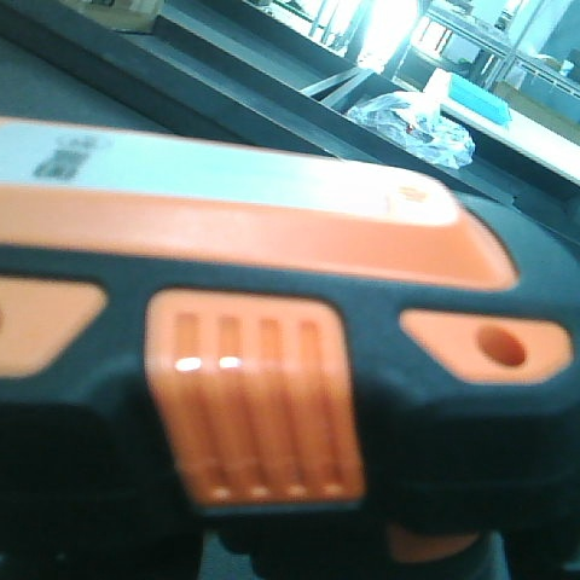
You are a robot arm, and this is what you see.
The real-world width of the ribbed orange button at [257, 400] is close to 0.8in.
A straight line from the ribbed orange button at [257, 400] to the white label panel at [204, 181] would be 1.3in long.
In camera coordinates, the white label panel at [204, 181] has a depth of 3.2in.
